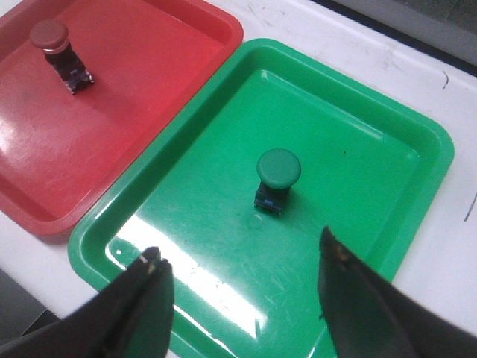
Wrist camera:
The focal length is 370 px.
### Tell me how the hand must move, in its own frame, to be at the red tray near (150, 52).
Left by 0.113m; up by 0.047m; forward by 0.382m.

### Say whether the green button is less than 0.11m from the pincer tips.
No.

